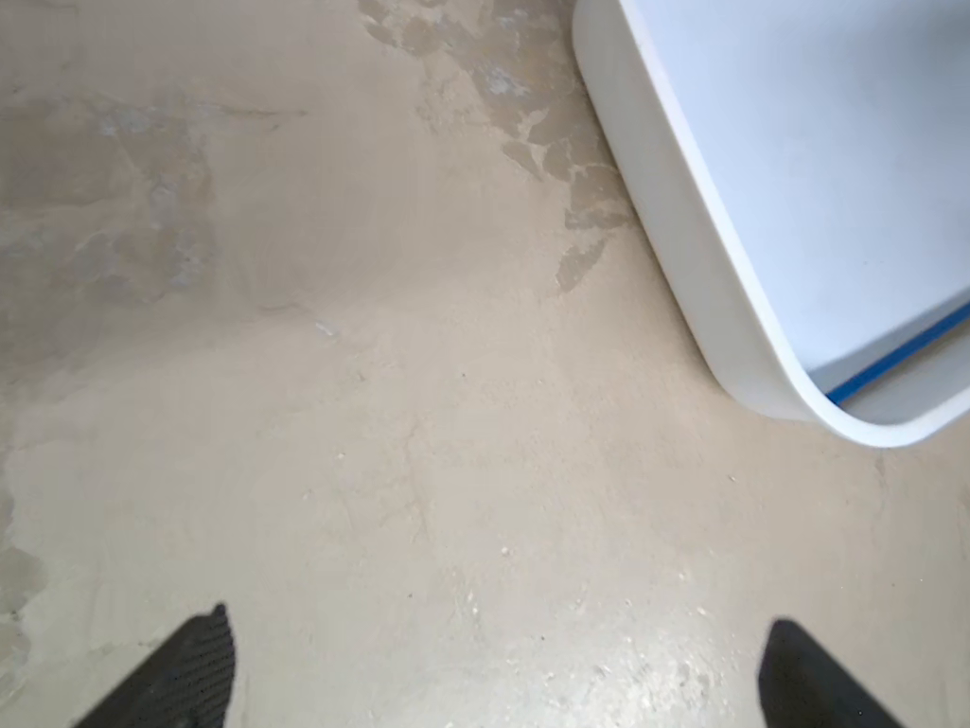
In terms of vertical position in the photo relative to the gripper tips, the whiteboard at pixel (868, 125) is further up.
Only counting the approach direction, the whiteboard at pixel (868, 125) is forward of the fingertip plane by 0.272 meters.
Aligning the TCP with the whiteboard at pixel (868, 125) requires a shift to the right.
